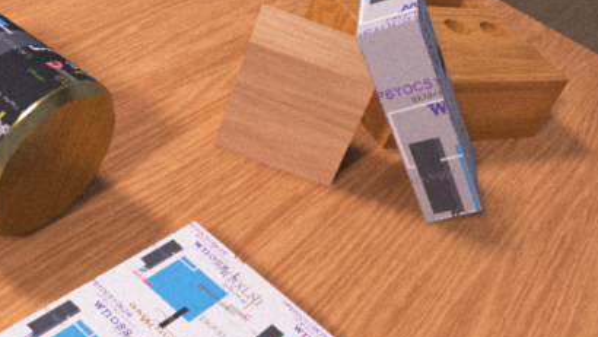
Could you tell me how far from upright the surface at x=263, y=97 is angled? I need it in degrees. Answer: Roughly 0°.
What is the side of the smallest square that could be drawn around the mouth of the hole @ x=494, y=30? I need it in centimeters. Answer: Roughly 2.1 centimetres.
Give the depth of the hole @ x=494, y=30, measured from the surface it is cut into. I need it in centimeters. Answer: Roughly 0.4 centimetres.
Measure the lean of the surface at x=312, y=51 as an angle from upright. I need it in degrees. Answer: Roughly 90°.
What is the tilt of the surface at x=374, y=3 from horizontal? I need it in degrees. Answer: Roughly 40°.
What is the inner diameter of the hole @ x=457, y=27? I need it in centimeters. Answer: Roughly 1.9 centimetres.
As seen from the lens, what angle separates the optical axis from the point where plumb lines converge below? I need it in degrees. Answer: Roughly 55°.
